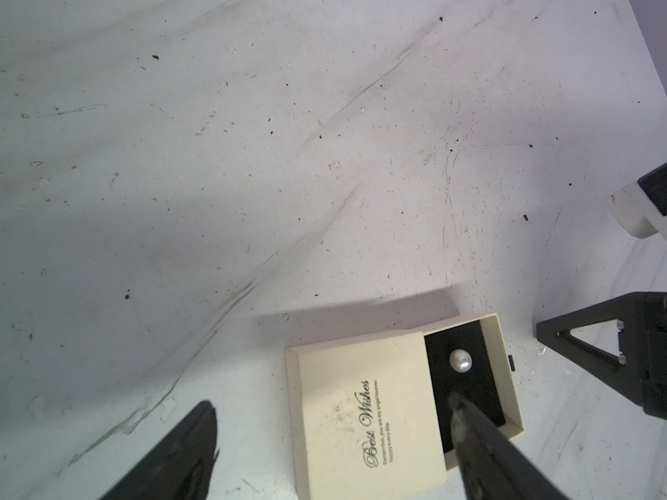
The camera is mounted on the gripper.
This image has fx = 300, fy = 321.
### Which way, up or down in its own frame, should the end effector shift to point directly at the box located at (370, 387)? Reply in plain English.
For pointing at the box located at (370, 387), the required vertical shift in gripper coordinates is down.

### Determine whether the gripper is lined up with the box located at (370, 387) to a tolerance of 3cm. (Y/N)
N.

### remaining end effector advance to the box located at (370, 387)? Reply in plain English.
Counting only the direction the gripper points, the box located at (370, 387) is ahead of the jaw tips by 5.1cm.

